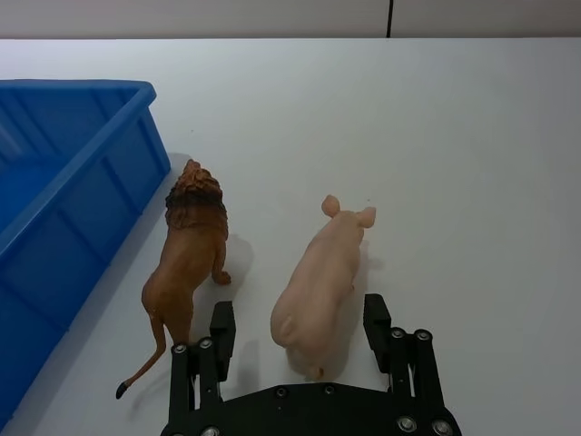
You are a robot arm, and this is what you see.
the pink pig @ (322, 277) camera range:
6.8 inches.
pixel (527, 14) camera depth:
15.5 inches.
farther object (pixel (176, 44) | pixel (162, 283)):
Pixel (176, 44).
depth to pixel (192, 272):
6.9 inches.
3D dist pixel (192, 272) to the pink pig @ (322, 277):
2.5 inches.
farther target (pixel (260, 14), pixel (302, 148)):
Pixel (260, 14).
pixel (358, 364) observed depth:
7.3 inches.
